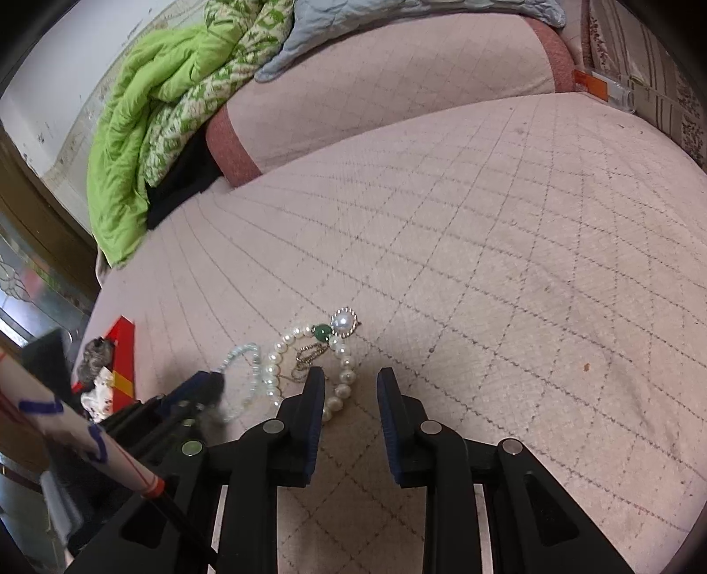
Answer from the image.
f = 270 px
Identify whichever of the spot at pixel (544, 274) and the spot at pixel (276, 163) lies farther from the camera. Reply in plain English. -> Of the two, the spot at pixel (544, 274) and the spot at pixel (276, 163), the farther is the spot at pixel (276, 163).
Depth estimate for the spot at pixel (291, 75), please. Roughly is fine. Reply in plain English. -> From where the picture was taken, the spot at pixel (291, 75) is about 0.34 meters away.
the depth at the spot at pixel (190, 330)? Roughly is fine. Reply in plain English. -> Along the camera's viewing axis, the spot at pixel (190, 330) is 0.25 meters out.
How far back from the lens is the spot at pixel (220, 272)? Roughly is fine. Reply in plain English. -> The distance from the camera to the spot at pixel (220, 272) is 0.29 meters.
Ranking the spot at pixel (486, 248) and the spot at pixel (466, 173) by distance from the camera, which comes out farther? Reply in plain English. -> Of the spot at pixel (486, 248) and the spot at pixel (466, 173), the camera is farther from the spot at pixel (466, 173).
